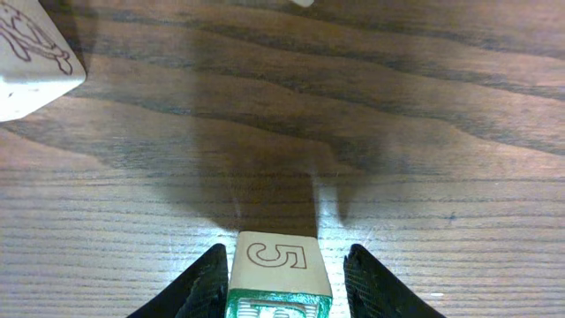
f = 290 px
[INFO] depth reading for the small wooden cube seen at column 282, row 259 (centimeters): 9
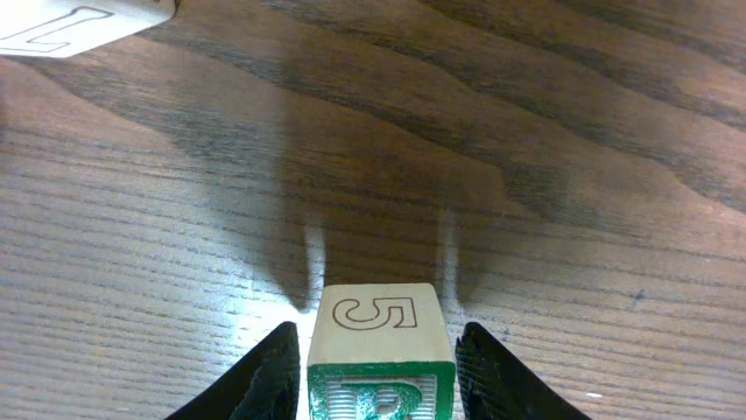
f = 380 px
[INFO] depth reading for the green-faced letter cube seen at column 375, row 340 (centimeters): 8
